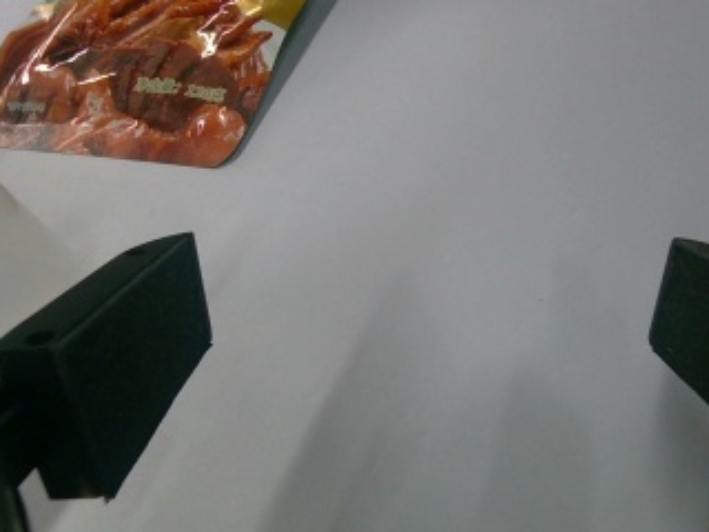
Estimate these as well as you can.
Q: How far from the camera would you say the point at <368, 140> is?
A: Estimated at 185 mm.
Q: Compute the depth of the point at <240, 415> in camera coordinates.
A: Close to 137 mm.
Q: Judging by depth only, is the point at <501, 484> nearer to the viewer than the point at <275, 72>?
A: Yes
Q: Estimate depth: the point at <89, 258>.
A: The depth is 185 mm.
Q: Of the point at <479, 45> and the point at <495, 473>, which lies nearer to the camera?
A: The point at <495, 473> is nearer.
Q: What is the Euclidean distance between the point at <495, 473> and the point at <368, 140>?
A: ~125 mm
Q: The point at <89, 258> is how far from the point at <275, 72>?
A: That's roughly 113 mm.
